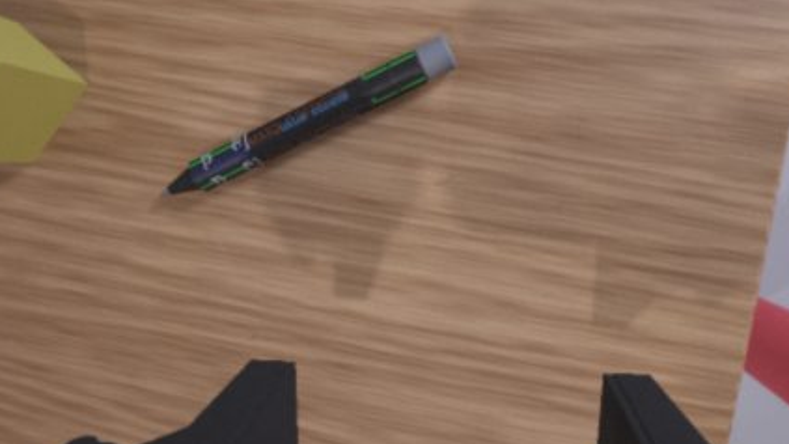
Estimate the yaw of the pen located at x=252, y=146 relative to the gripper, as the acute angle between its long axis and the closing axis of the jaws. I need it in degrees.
26 deg
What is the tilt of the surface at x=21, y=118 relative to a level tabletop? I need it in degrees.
90 deg
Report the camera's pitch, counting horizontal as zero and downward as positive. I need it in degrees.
78 deg
